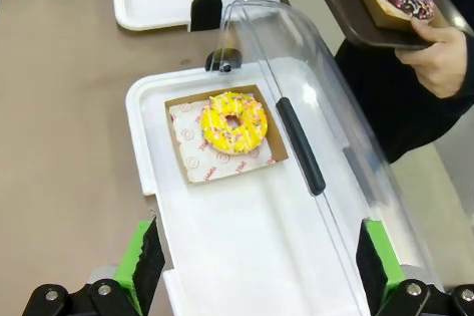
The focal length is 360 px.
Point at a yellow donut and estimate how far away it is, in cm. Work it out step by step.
Location: (227, 139)
Opposite edges: (200, 122), (267, 122)
Size in the image = 267 - 200 = 67 px
Actual size ≈ 9.2 cm
Depth = focal length * actual size / size in the image = 360 * 9.2 / 67 = 49.4 cm
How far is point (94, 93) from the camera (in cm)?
52.1
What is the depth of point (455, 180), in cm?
169.3
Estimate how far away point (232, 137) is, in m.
0.49
